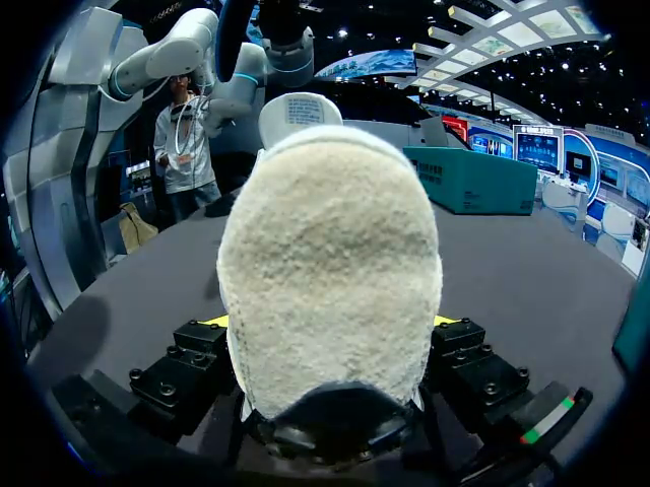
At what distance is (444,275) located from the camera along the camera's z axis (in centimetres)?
20.3

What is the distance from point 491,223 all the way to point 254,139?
2.610 metres

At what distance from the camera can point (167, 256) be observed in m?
0.253

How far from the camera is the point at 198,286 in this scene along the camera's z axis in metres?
0.191

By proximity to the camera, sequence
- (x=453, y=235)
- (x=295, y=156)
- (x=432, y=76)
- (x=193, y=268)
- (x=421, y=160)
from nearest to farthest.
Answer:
1. (x=295, y=156)
2. (x=193, y=268)
3. (x=453, y=235)
4. (x=421, y=160)
5. (x=432, y=76)

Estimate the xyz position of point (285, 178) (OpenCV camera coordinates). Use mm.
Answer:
(-11, -14, 51)

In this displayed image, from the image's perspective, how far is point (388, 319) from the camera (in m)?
0.053

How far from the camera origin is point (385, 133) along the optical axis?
2418 mm

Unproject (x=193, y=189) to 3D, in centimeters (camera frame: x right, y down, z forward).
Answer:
(-97.6, -32.0, 130.2)

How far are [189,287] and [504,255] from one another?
0.395m

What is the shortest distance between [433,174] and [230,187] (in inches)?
98.65

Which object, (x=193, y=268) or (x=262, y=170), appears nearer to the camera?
(x=262, y=170)

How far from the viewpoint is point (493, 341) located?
0.111 meters

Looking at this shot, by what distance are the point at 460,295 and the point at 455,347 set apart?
12.8 centimetres

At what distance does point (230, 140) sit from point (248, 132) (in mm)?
260

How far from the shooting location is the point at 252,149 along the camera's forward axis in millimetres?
2371

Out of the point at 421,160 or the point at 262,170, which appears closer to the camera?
the point at 262,170

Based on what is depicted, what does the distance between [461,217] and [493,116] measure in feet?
22.086

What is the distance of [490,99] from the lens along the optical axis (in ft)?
13.332

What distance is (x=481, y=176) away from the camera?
0.367m

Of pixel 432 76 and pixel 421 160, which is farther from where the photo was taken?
pixel 432 76

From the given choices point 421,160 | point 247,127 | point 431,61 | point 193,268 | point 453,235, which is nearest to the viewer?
point 193,268

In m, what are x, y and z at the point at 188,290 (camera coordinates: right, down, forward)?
(-0.147, 0.059, 0.183)
